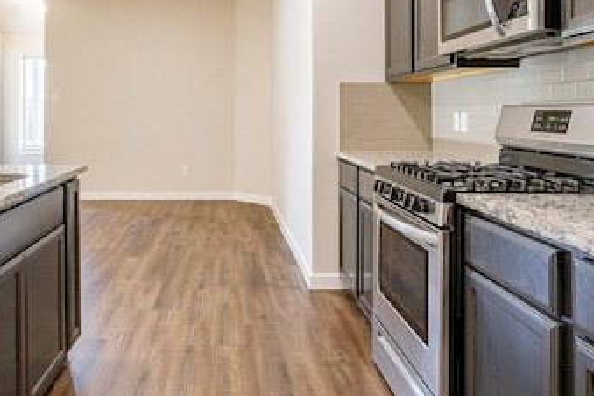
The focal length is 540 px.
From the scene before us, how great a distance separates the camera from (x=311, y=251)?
11.8 feet

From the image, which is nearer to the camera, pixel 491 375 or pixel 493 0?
pixel 491 375

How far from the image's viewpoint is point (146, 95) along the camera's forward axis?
6.67 m

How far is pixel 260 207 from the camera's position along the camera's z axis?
21.0 ft

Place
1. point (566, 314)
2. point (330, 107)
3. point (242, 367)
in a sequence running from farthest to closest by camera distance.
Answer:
1. point (330, 107)
2. point (242, 367)
3. point (566, 314)

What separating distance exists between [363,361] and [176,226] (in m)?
3.09

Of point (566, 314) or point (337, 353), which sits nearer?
point (566, 314)

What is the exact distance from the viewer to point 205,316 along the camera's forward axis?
302cm

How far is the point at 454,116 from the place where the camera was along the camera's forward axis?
322 cm

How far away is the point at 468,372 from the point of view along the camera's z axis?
1778 millimetres

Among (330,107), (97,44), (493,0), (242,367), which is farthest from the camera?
(97,44)

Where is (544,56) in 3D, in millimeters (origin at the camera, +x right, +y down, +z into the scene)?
(1013, -599, 2356)

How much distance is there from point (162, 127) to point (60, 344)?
4834 mm

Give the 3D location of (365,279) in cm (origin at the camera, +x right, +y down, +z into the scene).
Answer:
(34, 41, 296)

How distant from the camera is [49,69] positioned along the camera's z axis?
6415 mm

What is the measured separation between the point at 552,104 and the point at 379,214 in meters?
0.78

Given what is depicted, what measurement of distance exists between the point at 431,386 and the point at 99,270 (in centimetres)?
263

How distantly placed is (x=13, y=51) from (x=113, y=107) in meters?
2.89

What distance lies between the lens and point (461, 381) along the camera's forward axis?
71.7 inches

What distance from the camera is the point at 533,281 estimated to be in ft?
4.54

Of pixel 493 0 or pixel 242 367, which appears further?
pixel 242 367

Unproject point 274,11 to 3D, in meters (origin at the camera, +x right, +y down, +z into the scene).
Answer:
(-0.27, -2.15, 6.00)

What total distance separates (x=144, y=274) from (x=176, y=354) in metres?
1.30
